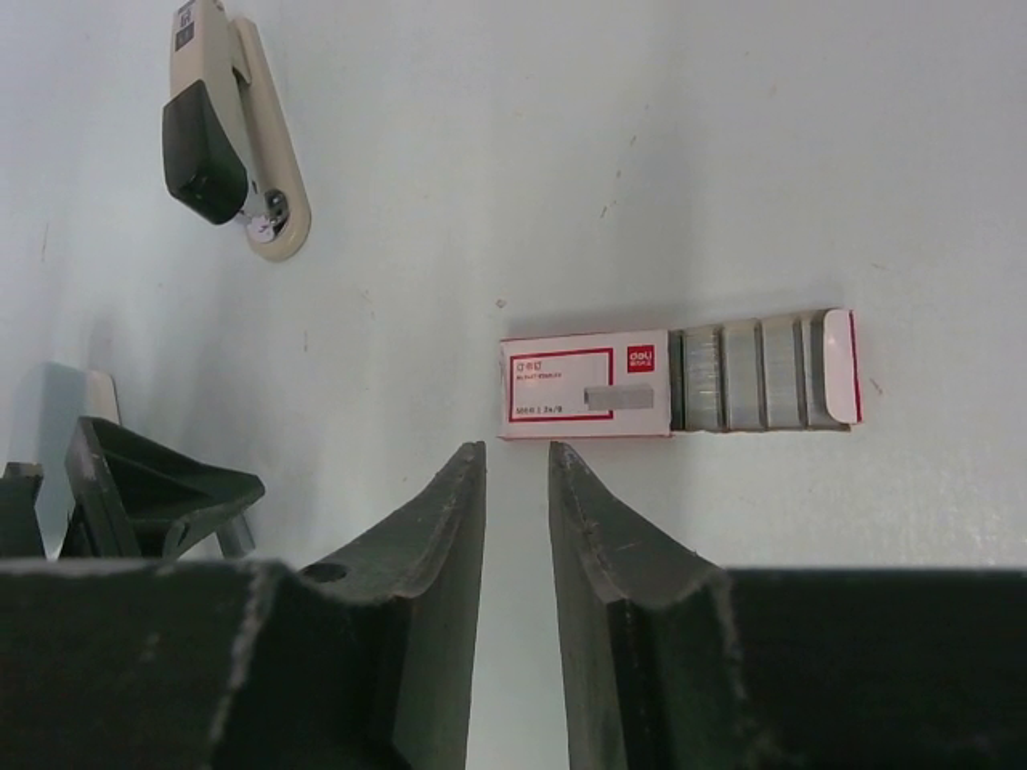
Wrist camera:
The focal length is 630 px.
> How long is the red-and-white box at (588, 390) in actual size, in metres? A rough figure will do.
0.13 m
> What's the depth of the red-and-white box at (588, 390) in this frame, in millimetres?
234 mm
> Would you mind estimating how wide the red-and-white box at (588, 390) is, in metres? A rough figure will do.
0.04 m
